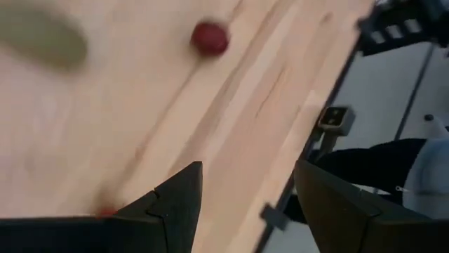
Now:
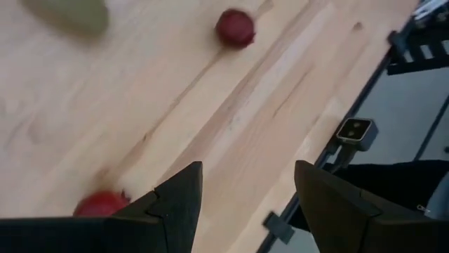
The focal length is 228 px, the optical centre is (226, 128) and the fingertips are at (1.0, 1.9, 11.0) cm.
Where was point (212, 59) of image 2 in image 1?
[191, 69]
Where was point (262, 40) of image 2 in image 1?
[237, 43]
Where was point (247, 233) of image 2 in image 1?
[246, 227]
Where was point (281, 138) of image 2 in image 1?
[268, 133]
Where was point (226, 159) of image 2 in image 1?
[219, 159]
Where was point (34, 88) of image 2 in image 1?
[24, 123]
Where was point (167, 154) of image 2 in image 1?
[162, 162]
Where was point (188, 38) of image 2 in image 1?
[166, 53]
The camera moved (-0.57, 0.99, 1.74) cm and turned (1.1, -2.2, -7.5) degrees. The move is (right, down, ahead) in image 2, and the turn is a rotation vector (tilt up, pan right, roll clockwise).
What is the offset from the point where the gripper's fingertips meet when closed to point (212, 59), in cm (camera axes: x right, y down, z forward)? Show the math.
Same point in image 1: (191, 69)
Lens distortion: small
Corrected for the turn = (191, 69) rotated by (-1.1, 2.2, 7.5) degrees = (208, 70)
Disparity in y = 70 − 59 = 11 px
Pixels from centre = 70 − 128 = -58 px
Depth = (focal length × move down − pixels from centre × move ahead) ÷ disparity = (228 × 0.99 − (-58) × 1.74) ÷ 11 = (225.72 − (-100.92)) ÷ 11 = 326.64 ÷ 11 = 29.7 cm
Right of the camera = (x − centre x) × depth ÷ focal length = (212 − 226) × 29.7 ÷ 228 = -1.8 cm
Down from the camera = (y − centre y) × depth ÷ focal length = (59 − 128) × 29.7 ÷ 228 = -9.0 cm
From the fingertips = (right, down, depth) − fingertips = (-1.8, -9.0, 29.7) − (1.0, 1.9, 11.0) = (-2.8, -10.9, 18.7) cm
Between the fingers? no
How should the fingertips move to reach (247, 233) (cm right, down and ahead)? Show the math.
Same point in image 1: (246, 227)
Lens distortion: small
Corrected for the turn = (246, 227) rotated by (-1.1, 2.2, 7.5) degrees = (241, 235)
Disparity in x = 241 − 247 = -6 px, too small to triangulate
Depth by eye ≈ 32.9 cm
Right of the camera ≈ 3.1 cm
Down from the camera ≈ 15.3 cm
From the fingertips = (right, down, depth) − fingertips = (3.1, 15.3, 32.9) − (1.0, 1.9, 11.0) = (2.1, 13.4, 21.9) cm
Between the fingers? no
